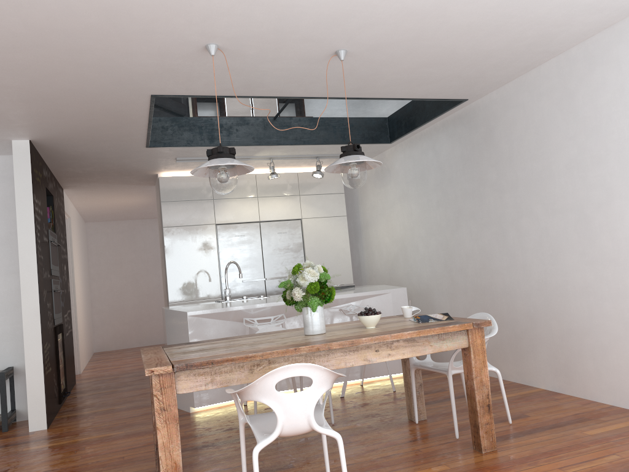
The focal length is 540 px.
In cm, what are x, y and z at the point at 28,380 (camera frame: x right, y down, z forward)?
(-243, 123, 463)

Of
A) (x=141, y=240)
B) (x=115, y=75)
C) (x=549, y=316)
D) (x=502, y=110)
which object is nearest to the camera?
(x=115, y=75)

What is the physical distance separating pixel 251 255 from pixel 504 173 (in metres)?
3.39

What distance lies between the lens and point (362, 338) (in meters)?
2.85

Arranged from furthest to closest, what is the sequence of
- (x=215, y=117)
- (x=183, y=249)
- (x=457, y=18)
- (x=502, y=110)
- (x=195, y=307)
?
(x=183, y=249) → (x=215, y=117) → (x=195, y=307) → (x=502, y=110) → (x=457, y=18)

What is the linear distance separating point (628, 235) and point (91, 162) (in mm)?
5049

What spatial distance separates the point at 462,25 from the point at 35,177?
12.7 ft

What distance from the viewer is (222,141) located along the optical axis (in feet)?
18.5

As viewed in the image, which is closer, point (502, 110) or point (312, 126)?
point (502, 110)

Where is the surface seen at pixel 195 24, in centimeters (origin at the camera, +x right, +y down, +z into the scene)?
(-65, -115, 298)

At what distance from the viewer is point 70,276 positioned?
779 cm

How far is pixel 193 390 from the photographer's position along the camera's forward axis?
2610 mm

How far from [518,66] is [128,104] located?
9.76ft

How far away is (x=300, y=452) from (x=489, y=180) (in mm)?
2856

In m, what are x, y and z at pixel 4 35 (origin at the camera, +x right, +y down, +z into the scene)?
(-1.65, -1.06, 2.89)

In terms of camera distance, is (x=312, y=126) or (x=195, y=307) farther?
(x=312, y=126)

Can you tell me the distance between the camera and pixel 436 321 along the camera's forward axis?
10.9 feet

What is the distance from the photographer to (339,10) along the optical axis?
2.97 metres

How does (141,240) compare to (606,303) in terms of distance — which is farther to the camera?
(141,240)

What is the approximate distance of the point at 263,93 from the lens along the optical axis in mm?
4177

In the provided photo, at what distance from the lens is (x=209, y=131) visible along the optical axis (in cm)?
562

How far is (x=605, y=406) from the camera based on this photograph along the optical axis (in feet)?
12.2

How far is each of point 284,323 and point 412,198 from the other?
230 cm
